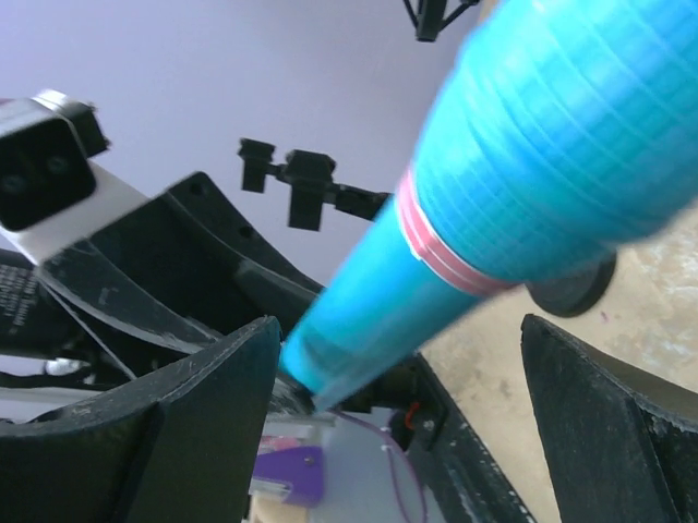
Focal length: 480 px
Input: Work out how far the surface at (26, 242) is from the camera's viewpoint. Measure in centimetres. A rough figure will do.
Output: Looks like 22 centimetres.
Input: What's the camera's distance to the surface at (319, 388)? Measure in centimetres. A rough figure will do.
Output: Looks like 16 centimetres.
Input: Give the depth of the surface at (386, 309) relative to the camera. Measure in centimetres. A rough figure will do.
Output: It's about 11 centimetres away.
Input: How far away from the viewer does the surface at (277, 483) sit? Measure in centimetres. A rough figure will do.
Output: Estimated at 97 centimetres.
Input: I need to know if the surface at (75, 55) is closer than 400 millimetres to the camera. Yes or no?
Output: no
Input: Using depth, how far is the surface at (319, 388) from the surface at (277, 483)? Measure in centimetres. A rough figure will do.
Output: They're about 92 centimetres apart.
